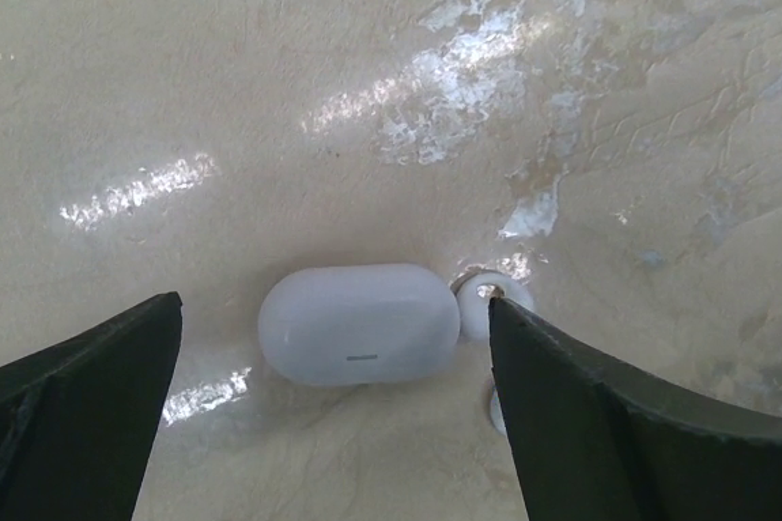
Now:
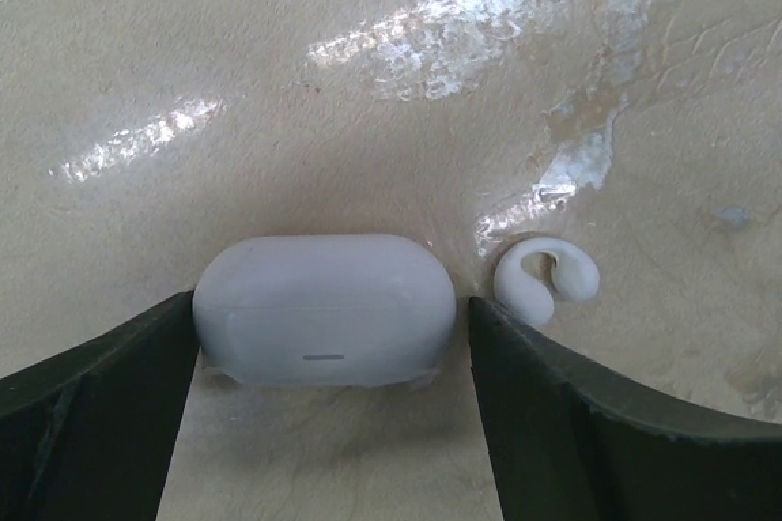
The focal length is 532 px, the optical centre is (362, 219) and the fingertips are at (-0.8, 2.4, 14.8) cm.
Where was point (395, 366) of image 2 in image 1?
[413, 366]
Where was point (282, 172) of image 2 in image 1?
[308, 216]
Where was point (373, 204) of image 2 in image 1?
[377, 243]
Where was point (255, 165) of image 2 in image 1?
[287, 210]
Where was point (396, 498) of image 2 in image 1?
[390, 487]
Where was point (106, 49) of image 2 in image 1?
[179, 120]
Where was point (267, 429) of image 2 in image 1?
[286, 425]
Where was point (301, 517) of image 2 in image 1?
[311, 503]
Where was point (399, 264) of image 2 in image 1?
[419, 285]
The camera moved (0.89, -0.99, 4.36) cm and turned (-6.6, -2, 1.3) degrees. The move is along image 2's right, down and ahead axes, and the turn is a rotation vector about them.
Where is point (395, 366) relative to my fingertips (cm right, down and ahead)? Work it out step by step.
Same point in image 1: (413, 366)
Lens distortion: small
With the camera's turn undone = (413, 366) rotated by (6.6, 2, -1.3) degrees = (433, 301)
Shift in y = 301 − 366 = -65 px
Pixels from centre = 301 − 219 = 82 px
Depth = (focal length × move down − pixels from centre × move ahead) / shift = (532 × (-0.99) − 82 × 4.36) / (-65) = (-526.68 − 357.52) / (-65) = -884.2 / (-65) = 13.6 cm
Right of the camera = (x − centre x) × depth / focal length = (395 − 362) × 13.6 / 532 = 0.8 cm
Down from the camera = (y − centre y) × depth / focal length = (366 − 219) × 13.6 / 532 = 3.8 cm
Offset = (right, down, depth) − fingertips = (0.8, 3.8, 13.6) − (-0.8, 2.4, 14.8) = (1.6, 1.4, -1.2) cm
Would closing now pinch that exact spot? yes
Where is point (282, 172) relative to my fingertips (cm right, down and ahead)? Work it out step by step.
Same point in image 1: (308, 216)
Lens distortion: small
With the camera's turn undone = (308, 216) rotated by (6.6, 2, -1.3) degrees = (326, 156)
Shift in x = 326 − 282 = 44 px
Pixels from centre = 326 − 362 = -36 px
Depth = (focal length × move right − pixels from centre × move ahead) / shift = (532 × 0.89 − (-36) × 4.36) / 44 = (473.48 − (-156.96)) / 44 = 630.44 / 44 = 14.3 cm
Right of the camera = (x − centre x) × depth / focal length = (282 − 362) × 14.3 / 532 = -2.2 cm
Down from the camera = (y − centre y) × depth / focal length = (172 − 219) × 14.3 / 532 = -1.3 cm
Offset = (right, down, depth) − fingertips = (-2.2, -1.3, 14.3) − (-0.8, 2.4, 14.8) = (-1.4, -3.7, -0.5) cm
Would closing now pinch that exact spot? no
